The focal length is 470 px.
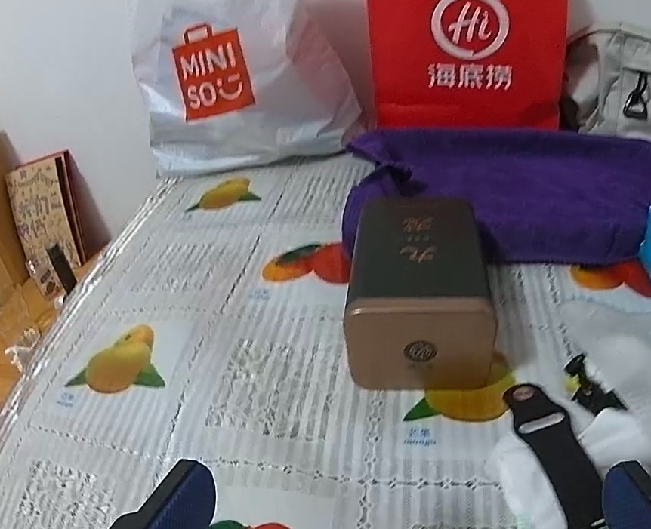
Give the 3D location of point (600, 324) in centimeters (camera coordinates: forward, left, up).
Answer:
(19.6, -13.3, -2.6)

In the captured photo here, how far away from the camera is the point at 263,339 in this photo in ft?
1.02

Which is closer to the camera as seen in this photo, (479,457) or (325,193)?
(479,457)

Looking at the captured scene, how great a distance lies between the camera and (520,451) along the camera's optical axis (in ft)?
0.56

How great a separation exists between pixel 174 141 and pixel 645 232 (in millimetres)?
508

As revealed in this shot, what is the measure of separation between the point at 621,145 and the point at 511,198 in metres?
0.20

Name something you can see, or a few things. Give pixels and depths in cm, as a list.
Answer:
- purple towel (532, 193): 42.6 cm

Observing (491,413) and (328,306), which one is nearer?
(491,413)

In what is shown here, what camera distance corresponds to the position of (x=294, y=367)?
288 mm

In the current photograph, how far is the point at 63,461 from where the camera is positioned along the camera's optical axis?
9.68 inches

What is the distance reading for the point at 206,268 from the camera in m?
0.39

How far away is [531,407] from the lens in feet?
0.63

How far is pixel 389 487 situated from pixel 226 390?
0.12 meters

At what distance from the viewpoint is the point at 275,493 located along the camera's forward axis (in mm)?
215

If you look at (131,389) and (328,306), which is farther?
(328,306)

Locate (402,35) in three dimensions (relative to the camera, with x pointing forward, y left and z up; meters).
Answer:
(0.483, -0.077, 0.266)

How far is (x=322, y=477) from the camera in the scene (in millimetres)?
220

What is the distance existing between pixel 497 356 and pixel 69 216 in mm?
774
